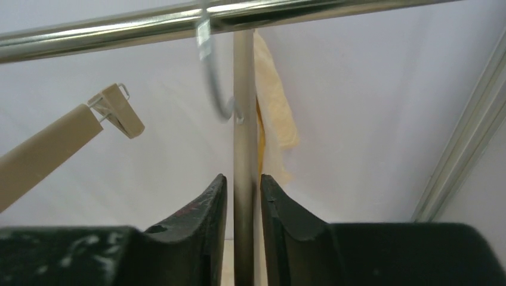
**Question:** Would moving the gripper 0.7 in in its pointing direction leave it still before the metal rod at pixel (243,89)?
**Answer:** Yes.

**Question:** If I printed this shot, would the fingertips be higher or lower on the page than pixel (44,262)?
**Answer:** Higher.

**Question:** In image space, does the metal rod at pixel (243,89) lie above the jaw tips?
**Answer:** Yes.

